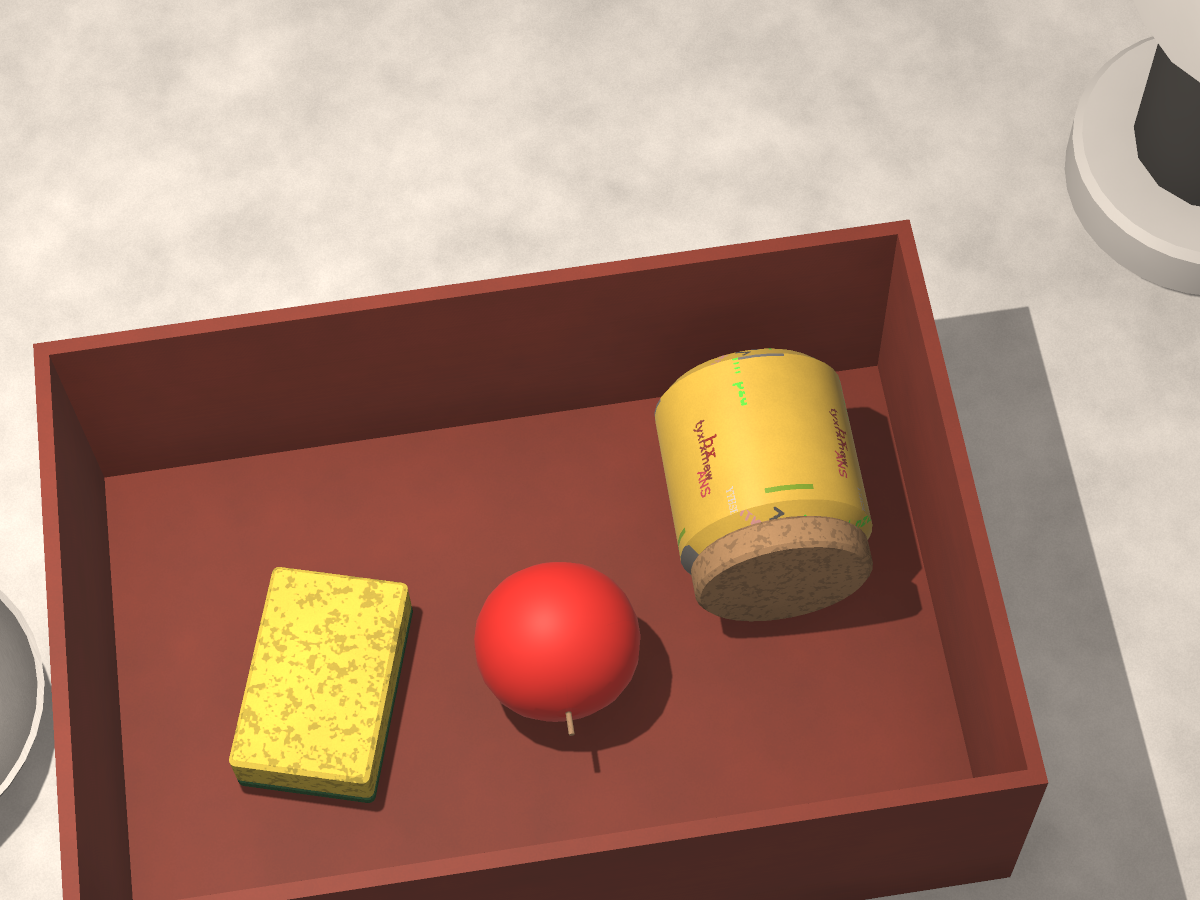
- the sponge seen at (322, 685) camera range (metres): 1.081
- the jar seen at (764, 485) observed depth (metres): 1.057
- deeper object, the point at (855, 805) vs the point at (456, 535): point at (456, 535)
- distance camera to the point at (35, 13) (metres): 1.289
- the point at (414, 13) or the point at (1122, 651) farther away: point at (414, 13)
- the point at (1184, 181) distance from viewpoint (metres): 1.168
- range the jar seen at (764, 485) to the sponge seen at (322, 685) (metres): 0.211
